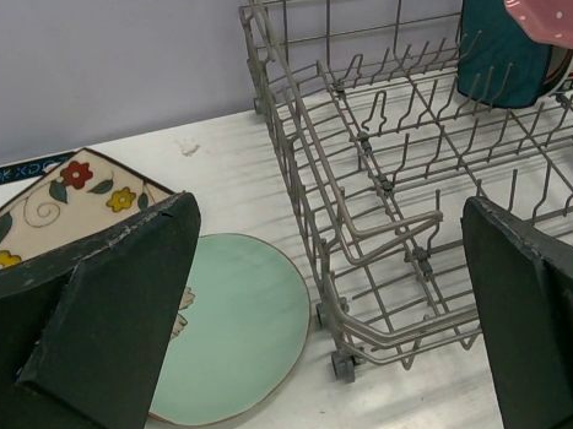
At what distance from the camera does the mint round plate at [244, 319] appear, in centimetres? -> About 49.6 centimeters
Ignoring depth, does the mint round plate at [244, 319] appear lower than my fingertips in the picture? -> Yes
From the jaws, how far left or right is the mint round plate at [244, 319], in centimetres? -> Left by 9.9 centimeters
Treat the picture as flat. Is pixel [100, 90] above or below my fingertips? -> Above
